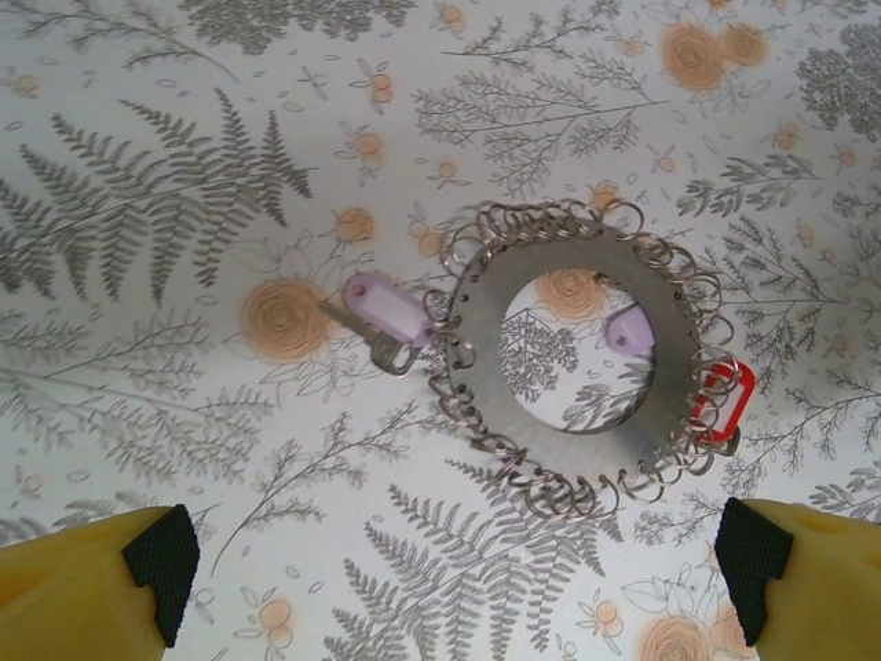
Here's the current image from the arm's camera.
### Which side of the lilac tag at 372,295 is the midpoint between the lilac tag at 372,295 and the lilac-tagged key at 628,333, left or right?
Right.

### Suppose something hits the lilac-tagged key at 628,333 on the side opposite the lilac tag at 372,295. Does the lilac-tagged key at 628,333 move right or left in the image?
Left.

